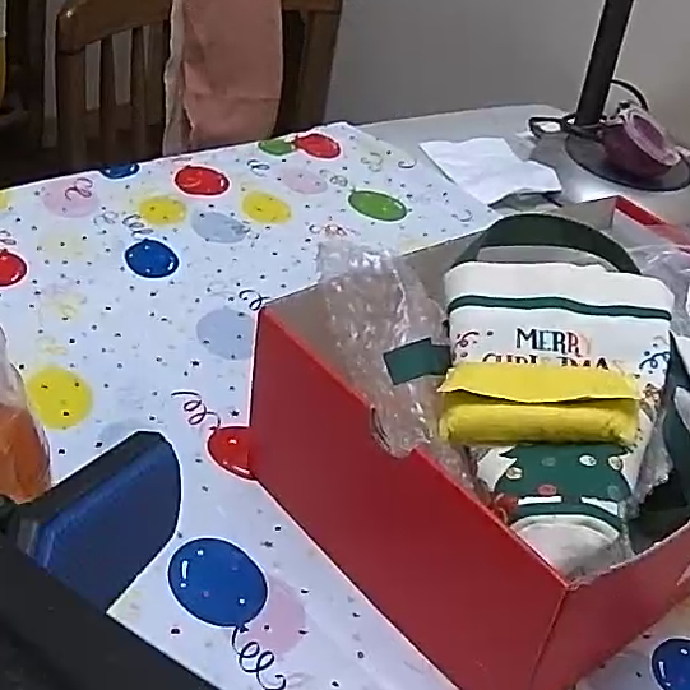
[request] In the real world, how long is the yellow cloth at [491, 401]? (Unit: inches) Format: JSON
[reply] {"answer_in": 3.3}
